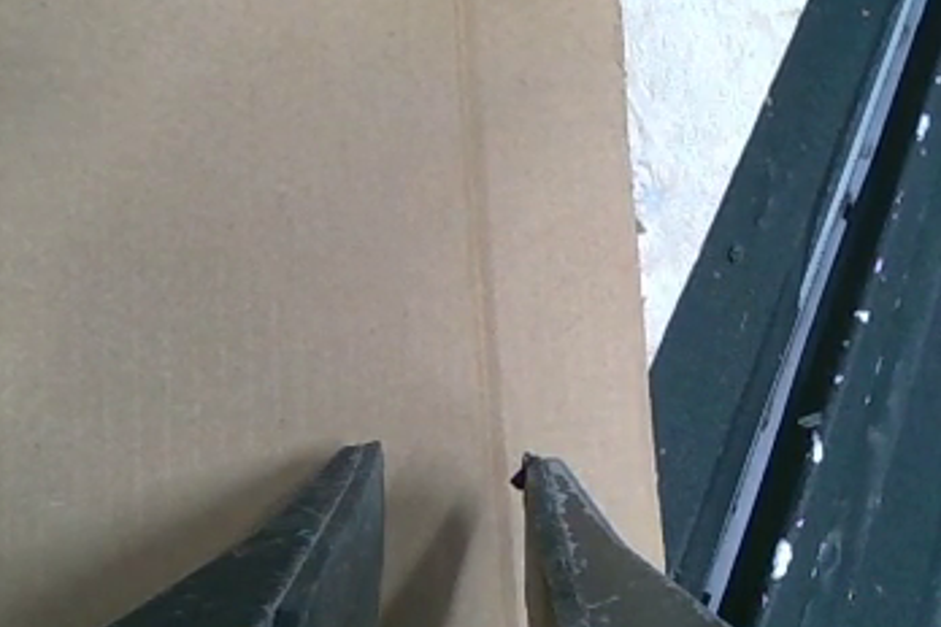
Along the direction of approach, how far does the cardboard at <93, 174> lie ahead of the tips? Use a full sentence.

Looking down the gripper's axis, the fingertips are behind the cardboard at <93, 174> by 26 millimeters.

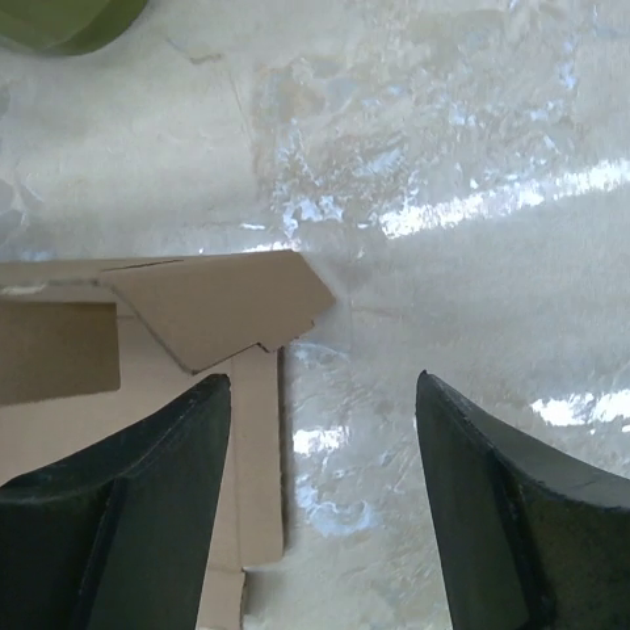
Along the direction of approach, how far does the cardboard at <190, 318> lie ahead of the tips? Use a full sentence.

Looking down the gripper's axis, the fingertips are behind the cardboard at <190, 318> by 8 millimeters.

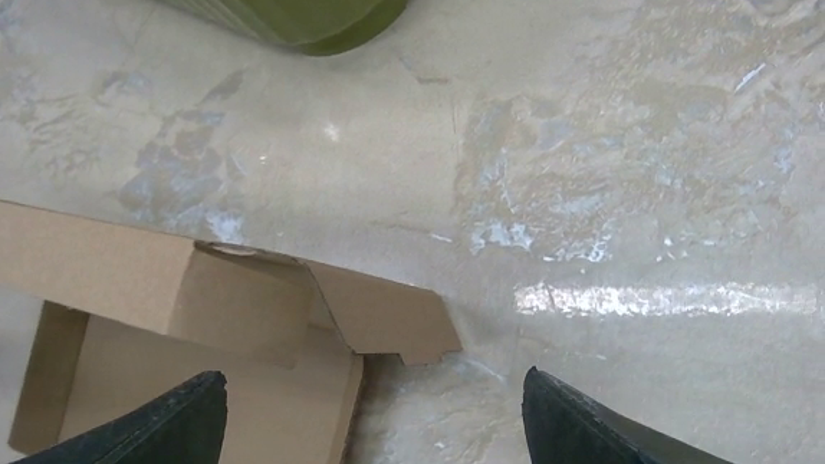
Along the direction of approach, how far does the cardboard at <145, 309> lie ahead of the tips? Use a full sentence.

Looking down the gripper's axis, the fingertips are behind the cardboard at <145, 309> by 26 millimeters.

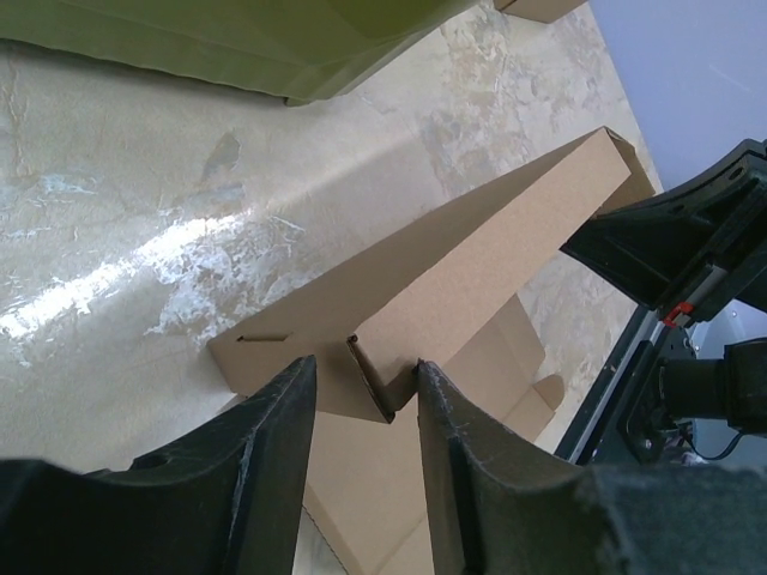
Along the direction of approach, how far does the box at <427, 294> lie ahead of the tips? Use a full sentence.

Looking down the gripper's axis, the fingertips are behind the box at <427, 294> by 24 millimeters.

